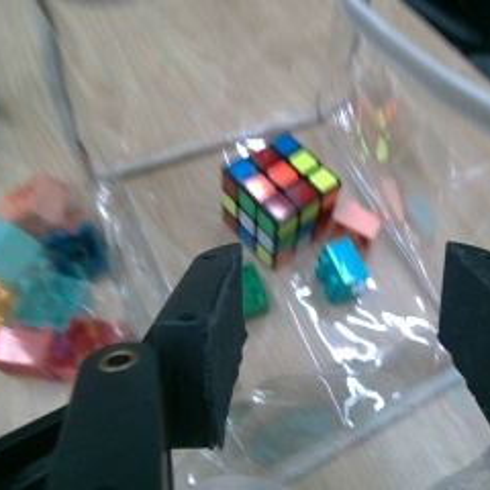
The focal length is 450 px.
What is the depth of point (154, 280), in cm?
29.5
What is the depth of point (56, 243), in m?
0.274
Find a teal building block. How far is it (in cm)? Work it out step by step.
Pixel: (339, 270)
Edge pixels: (328, 243), (352, 297)
Size in the image = sqrt((352 - 328)^2 + (297 - 243)^2) = 59 px
True size ≈ 3.9 cm
Distance = focal length * true size / size in the image = 450 * 3.9 / 59 = 29.7 cm
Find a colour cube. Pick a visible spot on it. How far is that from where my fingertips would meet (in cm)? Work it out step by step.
Where the fingertips would meet: pixel (340, 271), depth ≈ 11.2 cm
Colour cube: pixel (280, 188), depth ≈ 27.5 cm
Forward = object depth - fingertip depth = 27.5 - 11.2 = 16.3 cm
Right of the fingertips ≈ -2.4 cm
Down from the fingertips ≈ -4.1 cm
Total distance = sqrt(forward^2 + right^2 + down^2) = sqrt(16.3^2 + (-2.4)^2 + (-4.1)^2) = 17.0 cm
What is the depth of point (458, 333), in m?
0.095
